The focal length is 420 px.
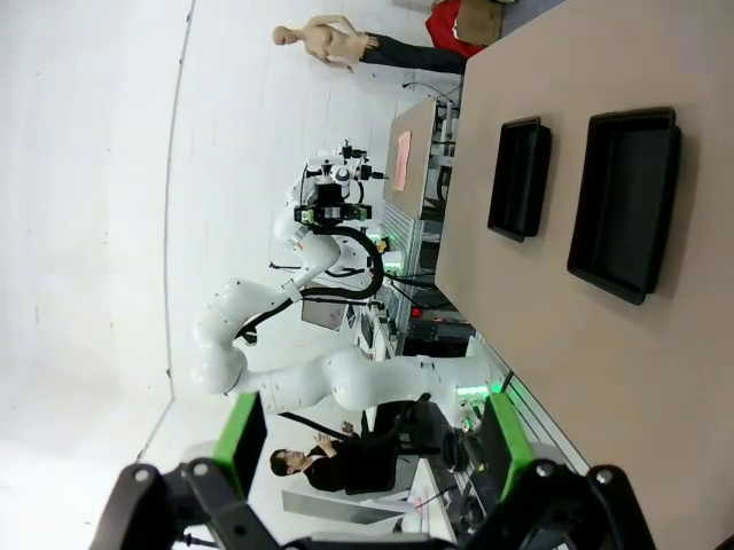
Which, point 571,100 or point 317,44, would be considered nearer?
point 571,100

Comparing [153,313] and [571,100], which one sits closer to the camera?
[571,100]

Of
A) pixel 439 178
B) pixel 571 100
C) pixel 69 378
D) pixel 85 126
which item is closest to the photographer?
pixel 571 100

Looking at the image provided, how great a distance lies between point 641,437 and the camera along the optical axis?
325 millimetres

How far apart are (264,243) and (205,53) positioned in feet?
5.55

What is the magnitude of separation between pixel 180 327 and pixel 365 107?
8.001 feet

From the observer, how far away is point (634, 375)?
0.35m

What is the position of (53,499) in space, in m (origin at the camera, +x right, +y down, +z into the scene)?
(-2.372, 1.611, 2.132)

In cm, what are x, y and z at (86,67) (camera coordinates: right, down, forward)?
(-236.2, -184.2, 251.9)

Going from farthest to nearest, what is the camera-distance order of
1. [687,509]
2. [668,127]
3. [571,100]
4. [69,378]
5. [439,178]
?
[69,378] > [439,178] > [571,100] > [668,127] > [687,509]

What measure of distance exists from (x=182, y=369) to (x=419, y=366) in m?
3.04

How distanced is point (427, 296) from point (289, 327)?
157.1 cm

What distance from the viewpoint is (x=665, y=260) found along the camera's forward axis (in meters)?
0.32

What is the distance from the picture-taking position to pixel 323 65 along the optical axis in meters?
3.06

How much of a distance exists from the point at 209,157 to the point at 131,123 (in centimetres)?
75.1

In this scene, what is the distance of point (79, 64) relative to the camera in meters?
2.49

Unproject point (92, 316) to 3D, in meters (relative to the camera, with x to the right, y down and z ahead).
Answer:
(-2.420, 0.273, 3.047)

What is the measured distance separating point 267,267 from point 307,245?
244.7cm

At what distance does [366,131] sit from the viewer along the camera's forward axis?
3.27 metres

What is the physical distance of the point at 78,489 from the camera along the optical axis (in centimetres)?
230.1

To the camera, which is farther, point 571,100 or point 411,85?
point 411,85

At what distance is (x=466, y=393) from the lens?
95.6 cm

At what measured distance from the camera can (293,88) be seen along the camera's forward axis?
10.003ft
